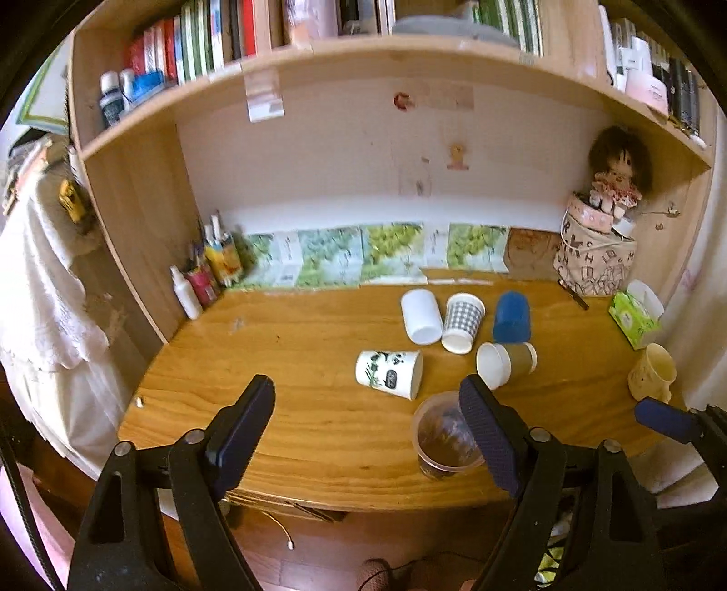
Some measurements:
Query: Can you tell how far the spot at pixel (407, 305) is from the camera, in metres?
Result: 0.486 m
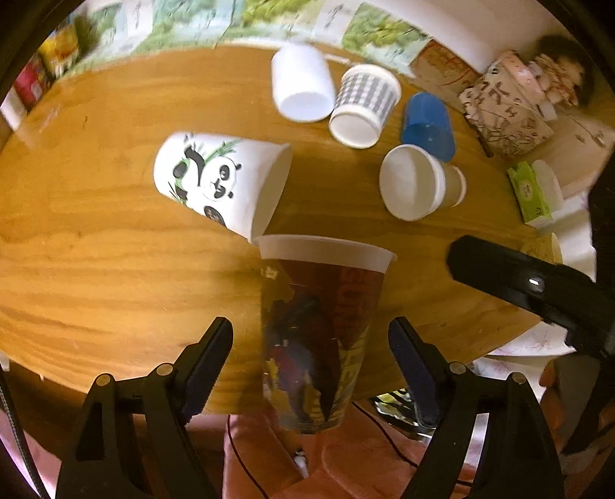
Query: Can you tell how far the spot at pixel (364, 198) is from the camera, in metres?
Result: 0.224 m
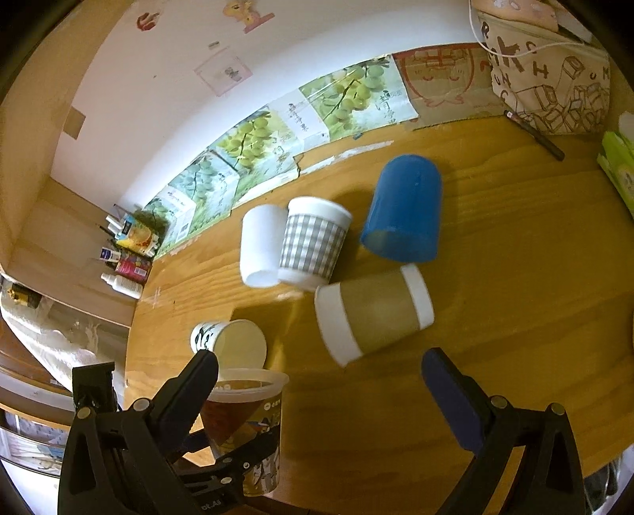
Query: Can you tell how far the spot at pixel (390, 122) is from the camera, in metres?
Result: 0.311 m
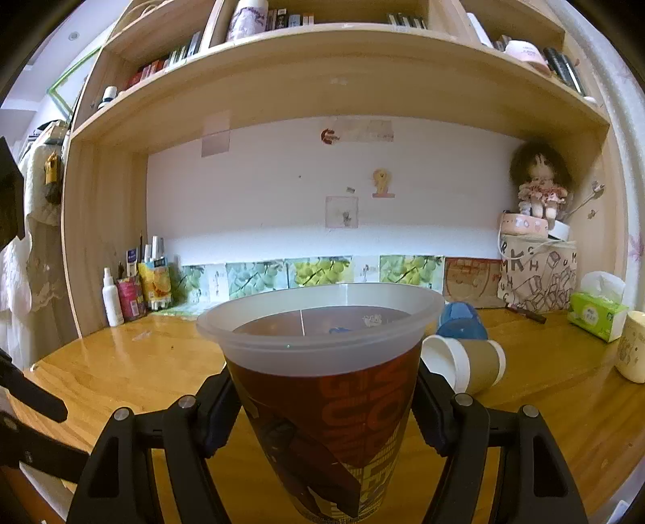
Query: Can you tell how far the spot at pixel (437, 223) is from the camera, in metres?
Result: 0.507 m
